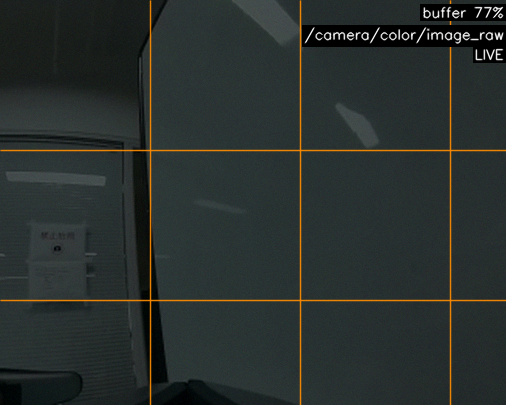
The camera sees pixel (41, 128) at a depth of 119.0cm.
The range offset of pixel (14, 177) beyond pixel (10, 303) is 29.8cm.
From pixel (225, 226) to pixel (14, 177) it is 154.9cm.
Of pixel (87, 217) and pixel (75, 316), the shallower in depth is pixel (75, 316).
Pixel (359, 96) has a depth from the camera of 12.9cm.
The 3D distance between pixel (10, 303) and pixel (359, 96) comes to 141.3cm.
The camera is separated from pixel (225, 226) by 19.7cm.
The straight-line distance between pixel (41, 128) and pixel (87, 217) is 74.5cm.
